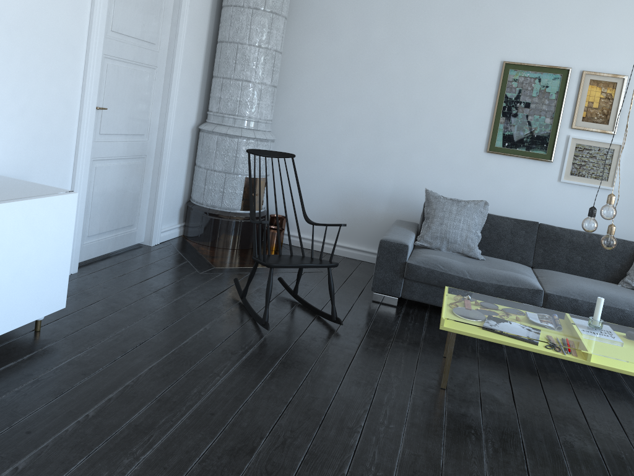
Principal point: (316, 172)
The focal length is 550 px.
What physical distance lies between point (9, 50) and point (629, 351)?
1099 centimetres

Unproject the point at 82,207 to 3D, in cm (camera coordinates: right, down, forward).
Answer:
(-157, 23, 366)

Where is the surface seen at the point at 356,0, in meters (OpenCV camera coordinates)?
(0.37, -1.61, 5.12)

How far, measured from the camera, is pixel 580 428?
267cm

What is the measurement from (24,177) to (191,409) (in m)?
1.74

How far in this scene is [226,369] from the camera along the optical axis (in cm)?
271

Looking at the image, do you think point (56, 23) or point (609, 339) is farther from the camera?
point (609, 339)

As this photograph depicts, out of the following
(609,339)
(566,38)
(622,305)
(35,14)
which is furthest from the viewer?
(609,339)

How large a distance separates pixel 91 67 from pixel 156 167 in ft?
4.05

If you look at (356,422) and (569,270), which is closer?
(356,422)

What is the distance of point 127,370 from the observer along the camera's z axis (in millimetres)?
2548

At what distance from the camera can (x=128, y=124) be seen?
4.13 meters

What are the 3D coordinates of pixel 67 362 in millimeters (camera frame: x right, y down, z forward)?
(-1158, 879, 2533)

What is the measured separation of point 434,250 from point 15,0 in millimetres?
3303

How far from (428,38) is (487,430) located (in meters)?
3.45

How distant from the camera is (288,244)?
5426 mm

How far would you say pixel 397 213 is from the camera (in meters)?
5.14

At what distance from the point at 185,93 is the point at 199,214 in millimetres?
1081

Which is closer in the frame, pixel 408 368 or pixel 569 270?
pixel 408 368

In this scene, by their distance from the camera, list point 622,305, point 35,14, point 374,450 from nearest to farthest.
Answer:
point 374,450 < point 35,14 < point 622,305

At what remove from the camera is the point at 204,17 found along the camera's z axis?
4854 mm

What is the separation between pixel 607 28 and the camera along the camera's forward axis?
459 centimetres

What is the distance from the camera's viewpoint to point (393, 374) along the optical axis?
115 inches
